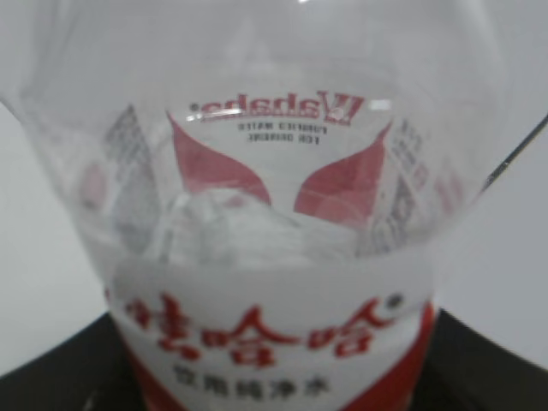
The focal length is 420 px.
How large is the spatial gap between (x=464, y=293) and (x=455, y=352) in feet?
0.800

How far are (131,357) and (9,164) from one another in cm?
35.4

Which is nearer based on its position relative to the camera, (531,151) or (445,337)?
(445,337)

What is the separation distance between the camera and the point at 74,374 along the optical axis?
2.57 inches

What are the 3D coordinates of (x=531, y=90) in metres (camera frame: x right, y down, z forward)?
(0.157, -0.061, 0.260)

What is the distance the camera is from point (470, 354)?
70 mm

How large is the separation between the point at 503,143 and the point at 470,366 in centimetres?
23.9

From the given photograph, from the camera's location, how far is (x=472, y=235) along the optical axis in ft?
0.929

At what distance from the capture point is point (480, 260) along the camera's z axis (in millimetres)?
283

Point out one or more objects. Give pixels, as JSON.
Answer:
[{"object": "red-and-white label", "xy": [274, 342]}]

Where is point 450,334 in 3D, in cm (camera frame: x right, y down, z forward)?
(3.2, 2.6, 7.7)

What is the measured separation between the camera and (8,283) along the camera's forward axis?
0.313 meters

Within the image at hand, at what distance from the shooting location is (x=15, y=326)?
292 millimetres

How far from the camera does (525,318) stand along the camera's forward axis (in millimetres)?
276

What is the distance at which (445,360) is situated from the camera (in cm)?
6.8

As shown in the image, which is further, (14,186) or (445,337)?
(14,186)

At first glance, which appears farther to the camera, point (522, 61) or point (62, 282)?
point (62, 282)

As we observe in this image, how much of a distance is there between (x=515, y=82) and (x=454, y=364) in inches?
9.79
